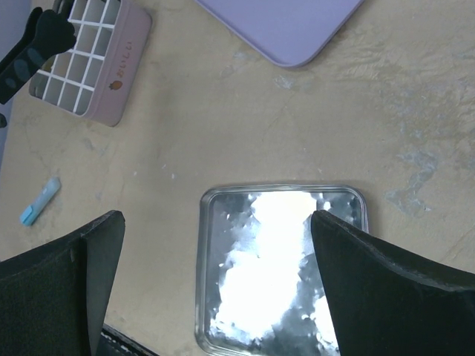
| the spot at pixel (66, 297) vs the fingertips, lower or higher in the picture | lower |
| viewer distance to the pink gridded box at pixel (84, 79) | 47.0cm |
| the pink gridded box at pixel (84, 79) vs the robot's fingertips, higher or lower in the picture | higher |
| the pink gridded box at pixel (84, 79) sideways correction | 19.8cm left |
